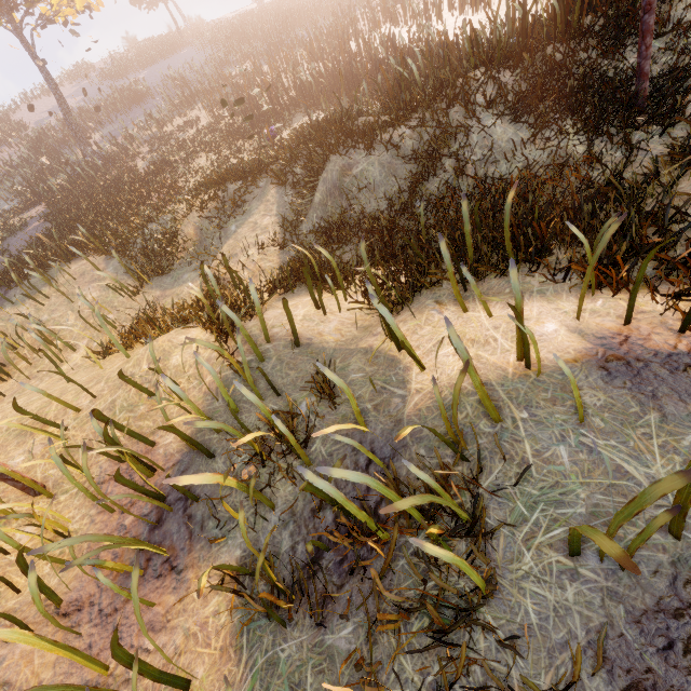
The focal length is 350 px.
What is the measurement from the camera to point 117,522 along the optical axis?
3629 mm

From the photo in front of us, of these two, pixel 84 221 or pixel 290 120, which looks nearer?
pixel 84 221

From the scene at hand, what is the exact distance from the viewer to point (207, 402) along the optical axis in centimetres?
447

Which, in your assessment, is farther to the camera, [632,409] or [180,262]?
[180,262]

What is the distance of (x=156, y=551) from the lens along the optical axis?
9.98ft

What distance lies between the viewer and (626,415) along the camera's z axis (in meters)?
2.36

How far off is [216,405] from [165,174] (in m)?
13.3

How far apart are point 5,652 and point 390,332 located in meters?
4.39

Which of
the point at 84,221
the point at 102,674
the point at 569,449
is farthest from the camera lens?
the point at 84,221

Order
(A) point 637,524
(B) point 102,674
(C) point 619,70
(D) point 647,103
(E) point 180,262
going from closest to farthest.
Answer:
(A) point 637,524 → (B) point 102,674 → (D) point 647,103 → (C) point 619,70 → (E) point 180,262

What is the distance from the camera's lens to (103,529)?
3.64 m

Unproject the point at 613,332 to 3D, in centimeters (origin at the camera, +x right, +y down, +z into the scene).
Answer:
(225, -11, 290)

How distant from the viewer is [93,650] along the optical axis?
2.79 metres

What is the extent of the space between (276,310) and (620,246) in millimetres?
4522

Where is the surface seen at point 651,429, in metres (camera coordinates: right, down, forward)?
(1.99, 0.54, 2.24)

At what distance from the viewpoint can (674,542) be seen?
1.81 meters

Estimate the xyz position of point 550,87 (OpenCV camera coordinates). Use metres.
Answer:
(3.77, -4.75, 6.37)

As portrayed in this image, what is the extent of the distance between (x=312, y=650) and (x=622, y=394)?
2.75 meters

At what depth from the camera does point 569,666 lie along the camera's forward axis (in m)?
1.66

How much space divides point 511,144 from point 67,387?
8.87 meters

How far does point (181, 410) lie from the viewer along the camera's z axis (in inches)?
179

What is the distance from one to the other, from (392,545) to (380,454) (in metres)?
0.94

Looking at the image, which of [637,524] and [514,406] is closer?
[637,524]
